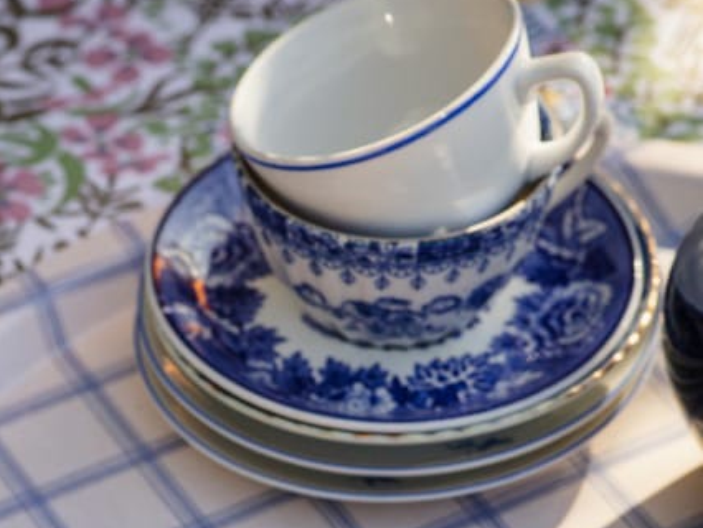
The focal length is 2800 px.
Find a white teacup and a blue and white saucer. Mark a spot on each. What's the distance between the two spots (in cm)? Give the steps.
White teacup: at (410, 108), depth ≈ 81.8 cm
Blue and white saucer: at (405, 385), depth ≈ 78.6 cm
Gap in the image plane ≈ 8.4 cm
Depth gap = 81.8 - 78.6 = 3.2 cm
Distance = √(gap in the image plane² + depth gap²) = √(8.4² + 3.2²) = 9.0 cm
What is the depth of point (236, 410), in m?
0.790
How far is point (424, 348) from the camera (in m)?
0.795
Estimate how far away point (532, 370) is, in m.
0.787
